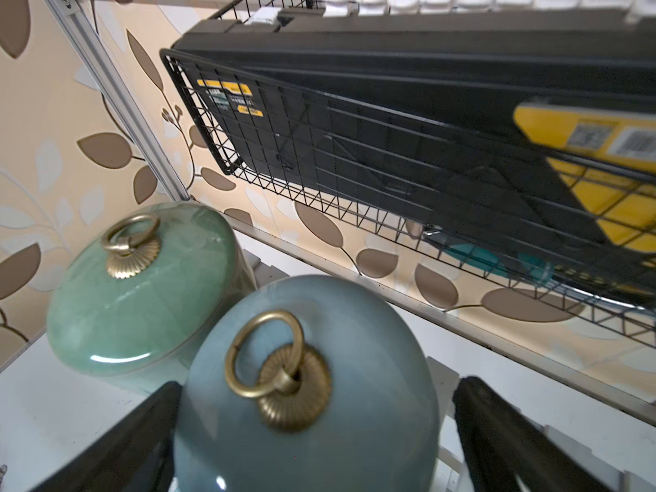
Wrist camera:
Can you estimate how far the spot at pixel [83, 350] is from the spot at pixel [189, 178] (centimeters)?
58.3cm

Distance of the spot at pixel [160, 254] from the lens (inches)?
4.3in

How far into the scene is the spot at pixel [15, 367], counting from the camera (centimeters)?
47.3cm

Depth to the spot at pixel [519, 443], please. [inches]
2.8in

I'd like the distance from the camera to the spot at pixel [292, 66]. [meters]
0.111m

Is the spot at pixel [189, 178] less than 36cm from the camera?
No

